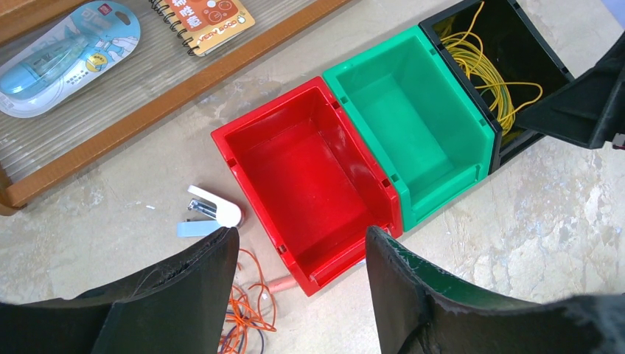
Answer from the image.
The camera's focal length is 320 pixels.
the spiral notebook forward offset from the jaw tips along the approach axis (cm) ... 29.3
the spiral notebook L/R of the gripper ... left
